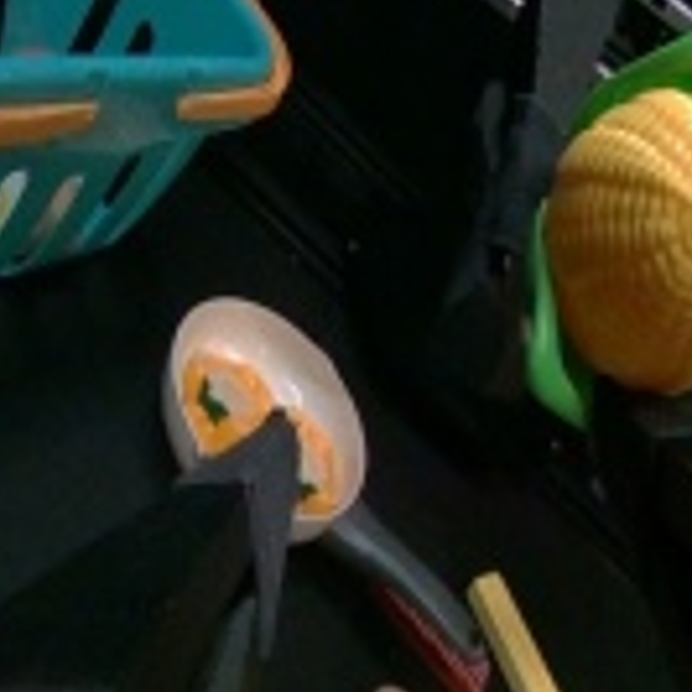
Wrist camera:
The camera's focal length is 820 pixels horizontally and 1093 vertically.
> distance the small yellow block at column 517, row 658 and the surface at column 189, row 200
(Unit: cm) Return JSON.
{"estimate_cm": 29.8}
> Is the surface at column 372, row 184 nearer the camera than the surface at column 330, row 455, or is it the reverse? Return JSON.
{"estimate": "surface at column 330, row 455"}
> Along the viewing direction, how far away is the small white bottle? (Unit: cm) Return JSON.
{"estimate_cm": null}
